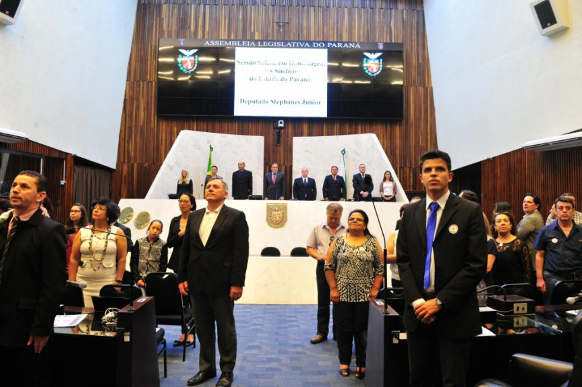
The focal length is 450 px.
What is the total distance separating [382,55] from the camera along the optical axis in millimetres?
12219

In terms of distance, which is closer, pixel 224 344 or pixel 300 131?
pixel 224 344

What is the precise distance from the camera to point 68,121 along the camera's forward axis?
9.70 m

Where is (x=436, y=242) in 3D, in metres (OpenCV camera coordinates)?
(0.67, 0.23, 2.10)

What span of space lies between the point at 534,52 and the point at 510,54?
0.72m

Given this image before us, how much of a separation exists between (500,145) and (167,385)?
27.9 feet

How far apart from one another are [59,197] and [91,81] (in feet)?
9.01

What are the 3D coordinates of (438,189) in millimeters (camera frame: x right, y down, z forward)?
(698, -21, 2146)

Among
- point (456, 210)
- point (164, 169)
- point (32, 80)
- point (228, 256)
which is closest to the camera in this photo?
point (456, 210)

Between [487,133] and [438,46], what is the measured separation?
322cm

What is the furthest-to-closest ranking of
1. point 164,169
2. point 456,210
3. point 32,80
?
point 164,169 > point 32,80 > point 456,210

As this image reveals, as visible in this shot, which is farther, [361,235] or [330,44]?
[330,44]

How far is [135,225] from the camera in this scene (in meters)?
8.25

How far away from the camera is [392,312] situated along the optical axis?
2.61 m

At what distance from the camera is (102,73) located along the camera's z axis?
429 inches

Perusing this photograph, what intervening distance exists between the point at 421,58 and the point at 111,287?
11309 millimetres

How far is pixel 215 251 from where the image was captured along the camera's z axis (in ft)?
10.5

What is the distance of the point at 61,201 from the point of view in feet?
32.5

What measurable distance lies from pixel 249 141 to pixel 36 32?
5346 millimetres

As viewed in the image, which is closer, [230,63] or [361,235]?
[361,235]

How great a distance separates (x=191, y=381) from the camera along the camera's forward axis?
10.6ft

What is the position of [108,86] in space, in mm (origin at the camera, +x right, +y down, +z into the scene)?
(-4523, -2645, 11234)

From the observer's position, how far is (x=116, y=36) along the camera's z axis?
37.2 feet
